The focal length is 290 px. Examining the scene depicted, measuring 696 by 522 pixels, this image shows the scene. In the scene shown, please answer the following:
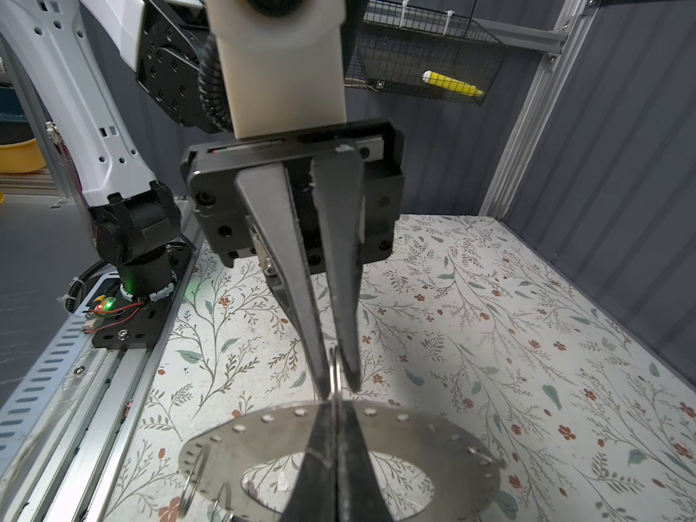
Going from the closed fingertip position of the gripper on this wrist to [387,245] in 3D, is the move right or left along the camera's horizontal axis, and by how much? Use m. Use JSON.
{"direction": "right", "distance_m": 0.027}

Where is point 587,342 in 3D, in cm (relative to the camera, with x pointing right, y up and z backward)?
(37.0, -11.7, -47.1)

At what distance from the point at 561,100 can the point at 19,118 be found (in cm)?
124.2

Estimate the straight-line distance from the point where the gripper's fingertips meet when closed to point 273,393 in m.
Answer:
0.271

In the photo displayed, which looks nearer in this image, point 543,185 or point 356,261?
point 356,261

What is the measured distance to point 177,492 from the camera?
9.98 inches

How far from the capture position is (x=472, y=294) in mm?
526

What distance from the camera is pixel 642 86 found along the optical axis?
1.679 feet

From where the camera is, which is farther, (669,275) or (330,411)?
(669,275)

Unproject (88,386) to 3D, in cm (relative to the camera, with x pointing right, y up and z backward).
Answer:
(-28.2, -12.8, -31.0)

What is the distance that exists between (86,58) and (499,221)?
88.2cm

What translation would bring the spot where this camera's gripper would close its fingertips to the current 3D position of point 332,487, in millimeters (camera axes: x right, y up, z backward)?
(1, 3, 32)

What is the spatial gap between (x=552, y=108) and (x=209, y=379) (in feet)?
2.754

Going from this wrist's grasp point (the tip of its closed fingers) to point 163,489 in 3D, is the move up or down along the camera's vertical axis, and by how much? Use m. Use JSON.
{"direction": "down", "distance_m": 0.138}

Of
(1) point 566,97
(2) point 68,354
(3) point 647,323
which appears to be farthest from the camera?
(1) point 566,97

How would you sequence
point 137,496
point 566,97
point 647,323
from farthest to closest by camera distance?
point 566,97 > point 647,323 > point 137,496

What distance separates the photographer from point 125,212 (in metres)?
0.324

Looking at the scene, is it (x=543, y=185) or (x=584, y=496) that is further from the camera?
(x=543, y=185)

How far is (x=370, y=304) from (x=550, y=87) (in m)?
0.622

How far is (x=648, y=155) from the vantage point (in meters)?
0.506

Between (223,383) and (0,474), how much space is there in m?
0.184

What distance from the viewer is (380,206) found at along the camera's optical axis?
0.153 meters

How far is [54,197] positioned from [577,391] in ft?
3.193

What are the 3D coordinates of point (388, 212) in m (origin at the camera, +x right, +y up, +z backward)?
(0.021, 0.025, -0.157)

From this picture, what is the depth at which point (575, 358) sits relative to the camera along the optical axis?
0.442 m

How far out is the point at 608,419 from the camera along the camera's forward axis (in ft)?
1.220

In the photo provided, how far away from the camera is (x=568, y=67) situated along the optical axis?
0.631 m
